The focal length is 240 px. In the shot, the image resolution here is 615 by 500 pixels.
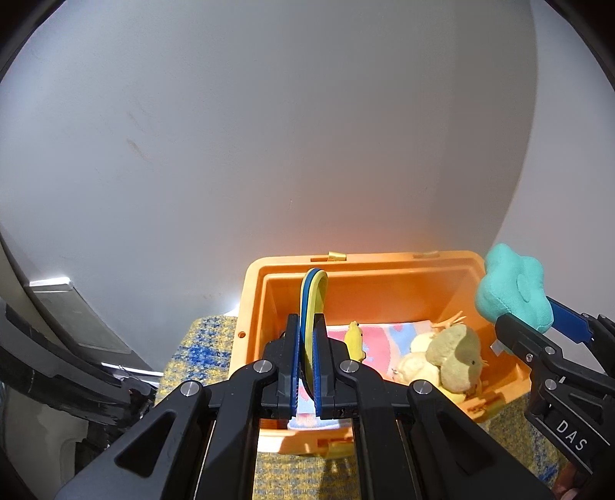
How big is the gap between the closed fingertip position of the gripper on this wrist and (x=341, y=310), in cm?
17.5

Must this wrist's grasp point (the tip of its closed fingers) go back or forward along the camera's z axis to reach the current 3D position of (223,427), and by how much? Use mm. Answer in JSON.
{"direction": "back", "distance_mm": 81}

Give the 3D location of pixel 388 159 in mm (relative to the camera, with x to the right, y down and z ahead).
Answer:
(103, -125, 263)

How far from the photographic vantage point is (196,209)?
0.263 meters

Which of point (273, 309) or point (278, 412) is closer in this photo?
point (278, 412)

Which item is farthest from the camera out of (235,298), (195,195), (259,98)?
(235,298)

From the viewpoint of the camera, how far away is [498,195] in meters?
0.259

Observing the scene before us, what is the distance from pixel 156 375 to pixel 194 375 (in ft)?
1.687

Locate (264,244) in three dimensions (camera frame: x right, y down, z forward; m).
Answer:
(-0.056, -0.020, 0.318)

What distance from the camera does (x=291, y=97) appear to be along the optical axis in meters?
0.202

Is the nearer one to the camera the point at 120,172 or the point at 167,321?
the point at 120,172

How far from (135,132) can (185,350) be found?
0.306m

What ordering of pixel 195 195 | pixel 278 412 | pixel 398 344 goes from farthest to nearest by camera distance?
pixel 398 344
pixel 195 195
pixel 278 412

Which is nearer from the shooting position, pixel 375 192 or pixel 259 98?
pixel 259 98

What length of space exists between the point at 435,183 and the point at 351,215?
0.136 m

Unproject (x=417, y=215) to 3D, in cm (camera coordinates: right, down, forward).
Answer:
(16.8, -6.5, 32.4)

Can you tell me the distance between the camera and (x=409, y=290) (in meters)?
0.276

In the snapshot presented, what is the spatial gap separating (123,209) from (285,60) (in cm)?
25.7

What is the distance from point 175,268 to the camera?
0.315 meters

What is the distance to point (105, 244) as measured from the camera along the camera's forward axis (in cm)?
25.6

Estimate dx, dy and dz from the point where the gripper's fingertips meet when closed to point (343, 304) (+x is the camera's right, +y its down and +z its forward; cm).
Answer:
(4.8, 2.2, 15.9)

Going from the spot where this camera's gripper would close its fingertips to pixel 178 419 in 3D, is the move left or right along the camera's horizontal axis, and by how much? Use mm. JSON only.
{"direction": "left", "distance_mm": 37}

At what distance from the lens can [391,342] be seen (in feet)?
0.993

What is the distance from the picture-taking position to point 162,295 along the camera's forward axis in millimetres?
344

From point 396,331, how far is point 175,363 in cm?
33.3

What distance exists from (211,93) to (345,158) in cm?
16.8

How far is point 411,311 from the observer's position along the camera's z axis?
30.4 cm
